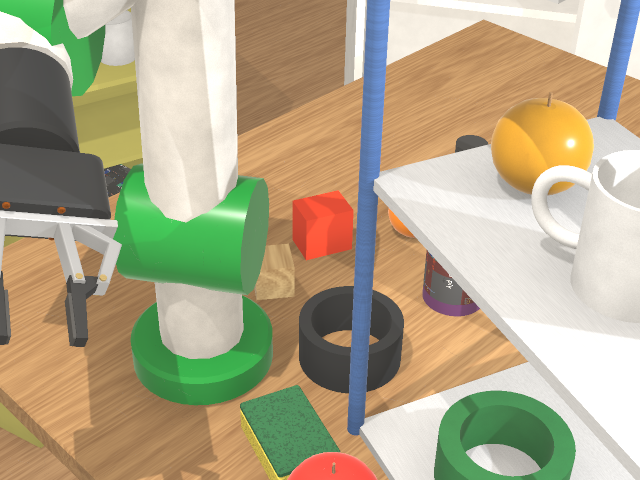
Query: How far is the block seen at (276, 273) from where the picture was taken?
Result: The camera is 1020 mm from the block seen at (276, 273).
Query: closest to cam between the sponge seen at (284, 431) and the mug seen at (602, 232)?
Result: The mug is nearer.
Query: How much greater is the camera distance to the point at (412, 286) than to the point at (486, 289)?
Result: The gap is 428 mm.
